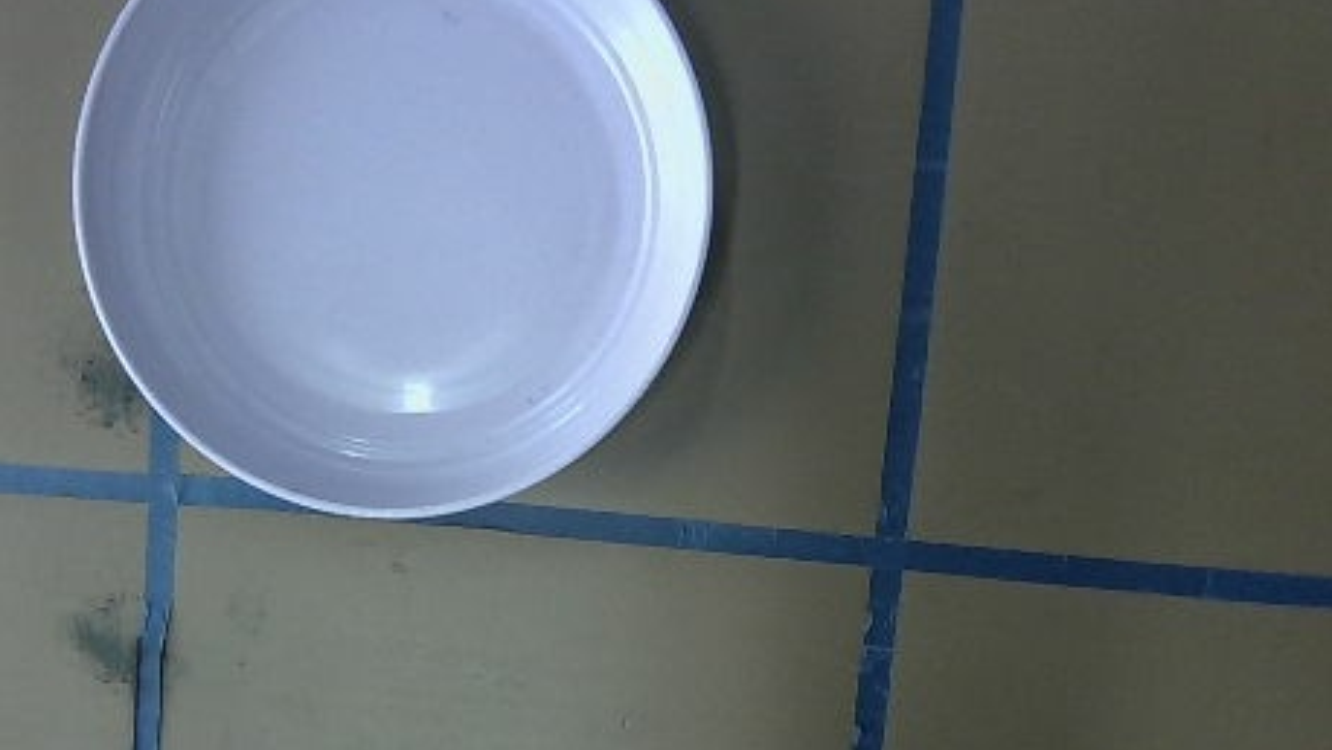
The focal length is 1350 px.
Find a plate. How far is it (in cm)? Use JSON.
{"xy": [391, 178], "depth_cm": 43.0}
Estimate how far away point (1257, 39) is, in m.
0.40
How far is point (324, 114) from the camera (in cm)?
42.9
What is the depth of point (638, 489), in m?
0.43
